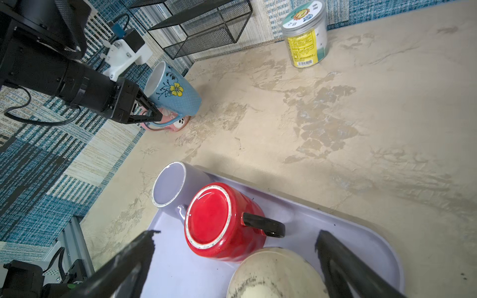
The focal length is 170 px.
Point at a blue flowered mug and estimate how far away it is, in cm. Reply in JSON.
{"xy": [169, 90], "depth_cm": 33.2}
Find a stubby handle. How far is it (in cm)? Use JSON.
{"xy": [272, 227], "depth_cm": 19.6}
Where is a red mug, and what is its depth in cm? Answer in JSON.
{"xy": [227, 227], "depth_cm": 18.1}
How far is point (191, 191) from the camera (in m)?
0.261
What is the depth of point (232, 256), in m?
0.198
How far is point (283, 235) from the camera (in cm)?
20.7
